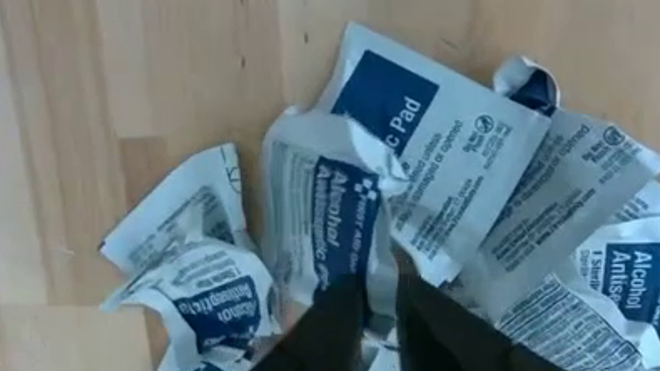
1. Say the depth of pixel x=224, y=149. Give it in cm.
13.1
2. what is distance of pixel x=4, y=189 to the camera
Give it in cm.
14.6
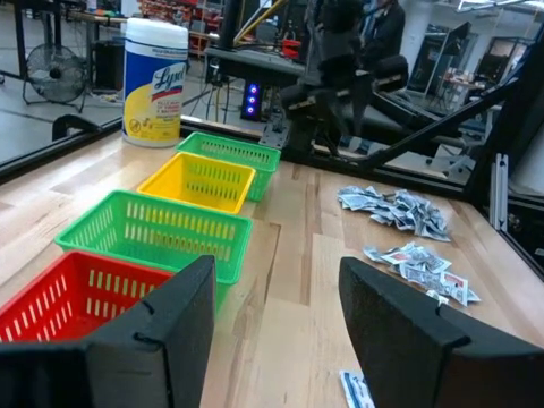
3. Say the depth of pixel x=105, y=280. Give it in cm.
27.3
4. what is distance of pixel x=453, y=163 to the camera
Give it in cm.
72.0
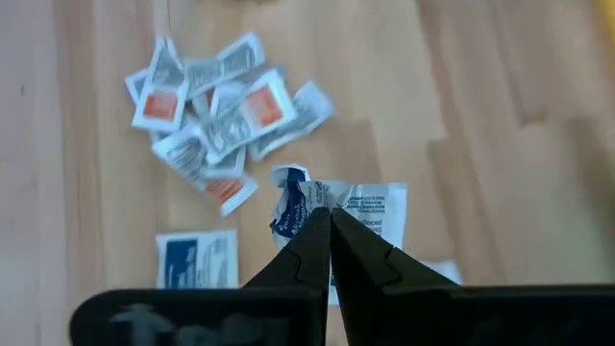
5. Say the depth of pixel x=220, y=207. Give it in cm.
18.5
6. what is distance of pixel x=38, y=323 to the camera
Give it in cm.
19.2
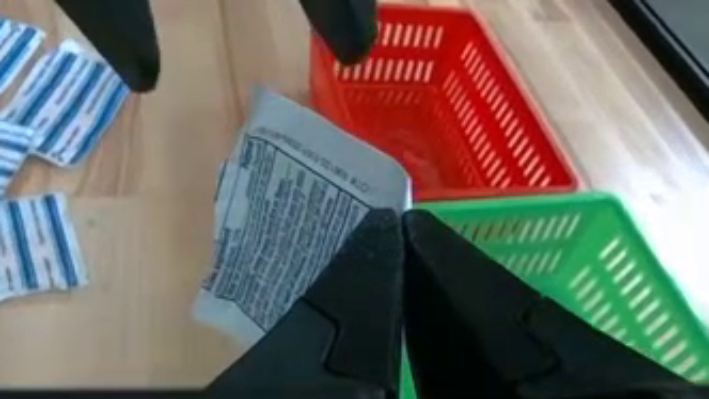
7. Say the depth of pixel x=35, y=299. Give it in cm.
29.8
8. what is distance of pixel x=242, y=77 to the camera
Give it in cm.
42.3
